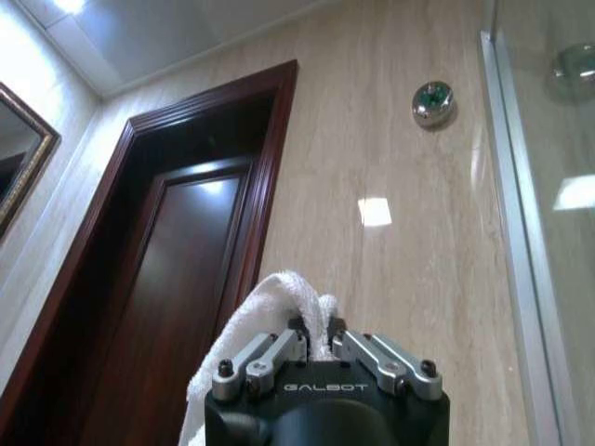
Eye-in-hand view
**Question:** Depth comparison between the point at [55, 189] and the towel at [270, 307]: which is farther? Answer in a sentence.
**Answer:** From the camera's viewpoint, the farther of the point at [55, 189] and the towel at [270, 307] is the point at [55, 189].

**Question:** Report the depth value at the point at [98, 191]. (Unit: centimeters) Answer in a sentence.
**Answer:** The distance from the camera to the point at [98, 191] is 115.4 cm.

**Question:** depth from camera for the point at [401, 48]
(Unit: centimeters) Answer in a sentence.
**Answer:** The depth of the point at [401, 48] is 82.5 cm.

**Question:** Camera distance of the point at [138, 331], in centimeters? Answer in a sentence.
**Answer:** The z-distance from the camera to the point at [138, 331] is 95.0 cm.

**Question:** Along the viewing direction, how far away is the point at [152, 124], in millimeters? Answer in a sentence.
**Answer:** The point at [152, 124] is at a depth of 1208 mm.

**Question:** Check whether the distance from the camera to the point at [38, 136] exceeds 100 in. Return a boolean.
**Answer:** False

